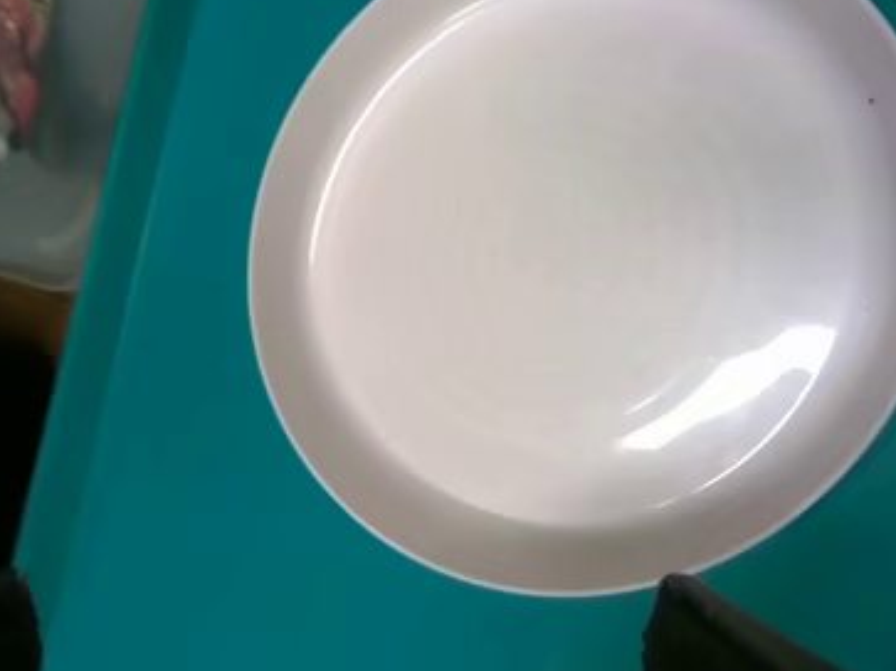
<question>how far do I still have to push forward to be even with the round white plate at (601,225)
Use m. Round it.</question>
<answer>Around 0.14 m forward.</answer>
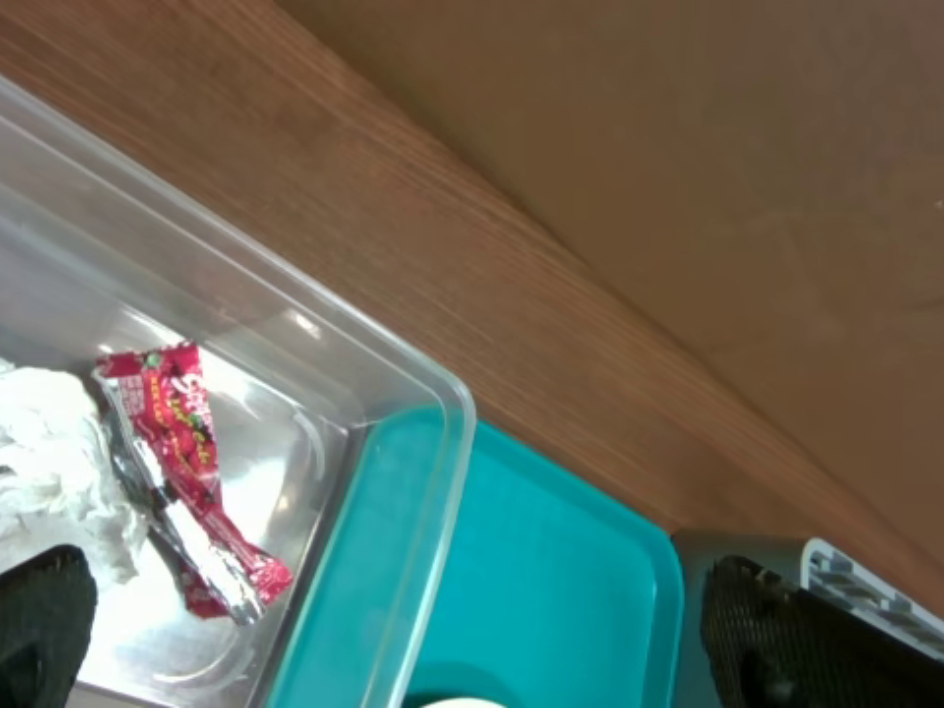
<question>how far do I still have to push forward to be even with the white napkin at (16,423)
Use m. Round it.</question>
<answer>Around 0.16 m forward.</answer>
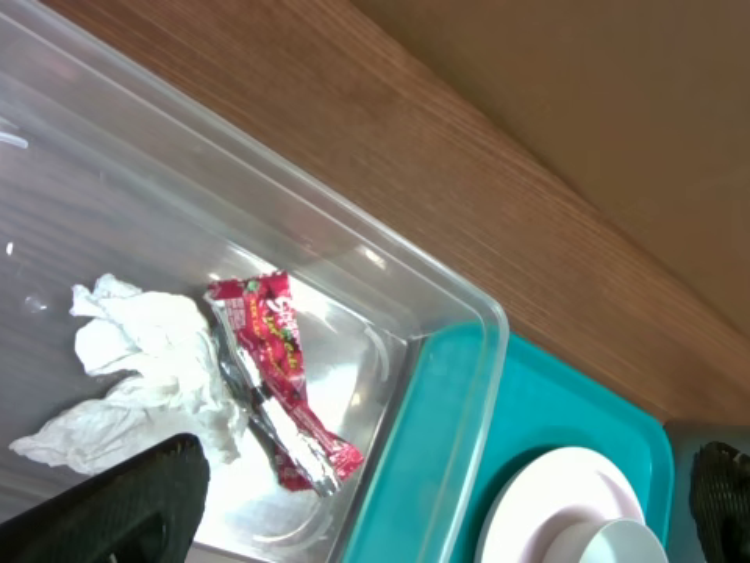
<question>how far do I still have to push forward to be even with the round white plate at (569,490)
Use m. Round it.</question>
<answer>Around 0.23 m forward.</answer>
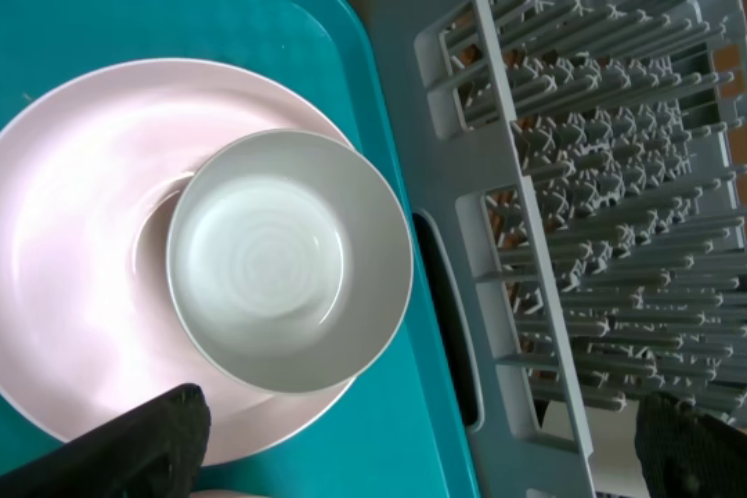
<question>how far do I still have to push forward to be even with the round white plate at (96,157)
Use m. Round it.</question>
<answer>Around 0.12 m forward.</answer>
